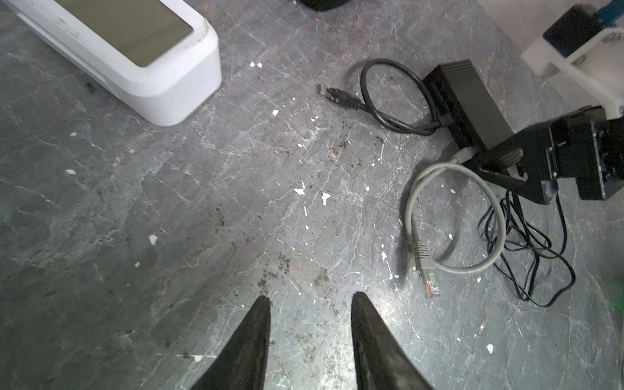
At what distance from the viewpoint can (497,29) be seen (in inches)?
15.97

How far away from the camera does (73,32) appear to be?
0.428 ft

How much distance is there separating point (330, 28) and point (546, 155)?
249 millimetres

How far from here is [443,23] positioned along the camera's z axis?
0.353 meters

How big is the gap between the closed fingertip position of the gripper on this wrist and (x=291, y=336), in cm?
8.3

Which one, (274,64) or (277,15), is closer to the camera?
(274,64)

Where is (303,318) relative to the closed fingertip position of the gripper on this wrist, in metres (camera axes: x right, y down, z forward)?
(-0.005, 0.043, 0.070)

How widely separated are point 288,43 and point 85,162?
0.675 feet

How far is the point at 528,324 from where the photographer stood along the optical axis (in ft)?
0.737

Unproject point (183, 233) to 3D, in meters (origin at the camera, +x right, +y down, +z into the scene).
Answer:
(-0.092, 0.032, 0.157)

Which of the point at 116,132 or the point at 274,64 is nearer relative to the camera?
the point at 116,132

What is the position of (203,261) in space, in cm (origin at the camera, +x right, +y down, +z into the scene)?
(-7.6, 5.1, 15.6)

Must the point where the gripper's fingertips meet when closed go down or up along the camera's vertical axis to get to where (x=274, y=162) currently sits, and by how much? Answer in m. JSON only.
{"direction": "up", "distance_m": 0.070}

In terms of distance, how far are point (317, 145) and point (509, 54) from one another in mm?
432

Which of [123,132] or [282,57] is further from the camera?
[282,57]

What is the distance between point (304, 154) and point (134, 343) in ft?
0.561

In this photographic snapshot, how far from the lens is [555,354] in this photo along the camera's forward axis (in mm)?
224

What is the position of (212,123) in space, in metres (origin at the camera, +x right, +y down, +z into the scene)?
(-0.084, -0.049, 0.188)

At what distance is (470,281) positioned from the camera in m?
0.219

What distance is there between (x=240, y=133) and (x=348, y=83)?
0.136 m

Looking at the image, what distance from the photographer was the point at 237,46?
21.9 cm

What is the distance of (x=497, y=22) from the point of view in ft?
1.368

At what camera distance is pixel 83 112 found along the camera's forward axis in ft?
0.528

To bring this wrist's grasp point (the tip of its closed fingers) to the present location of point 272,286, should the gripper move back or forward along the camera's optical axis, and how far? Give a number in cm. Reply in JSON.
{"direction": "forward", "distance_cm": 7.0}

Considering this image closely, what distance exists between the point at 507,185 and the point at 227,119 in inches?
11.06
